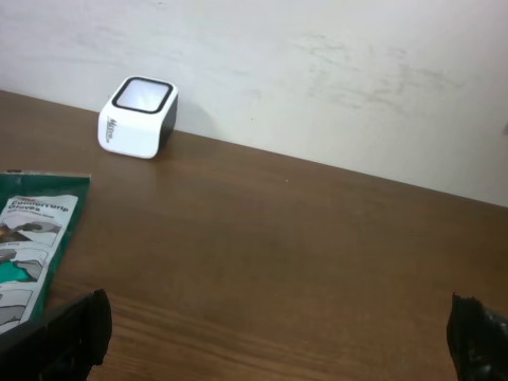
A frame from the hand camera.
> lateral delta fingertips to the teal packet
Left by 0.261 m.
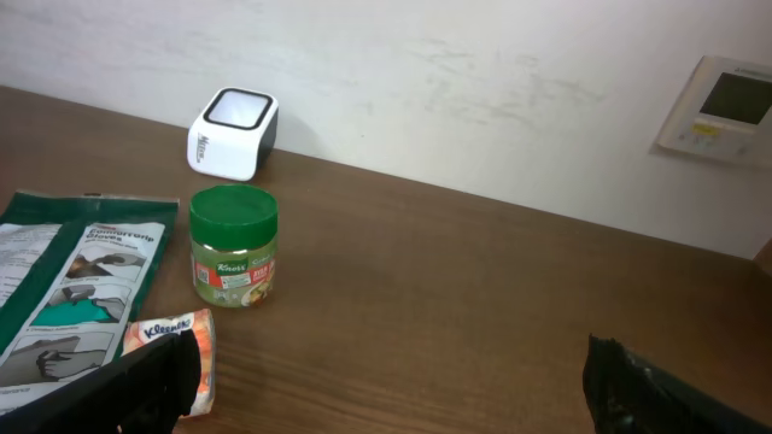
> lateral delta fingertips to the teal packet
Left by 0.261 m.
